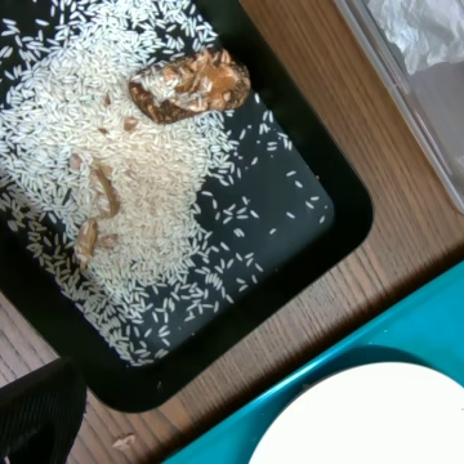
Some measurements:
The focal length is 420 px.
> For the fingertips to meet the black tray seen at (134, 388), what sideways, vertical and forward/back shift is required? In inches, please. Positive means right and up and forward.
-3, -5, +4
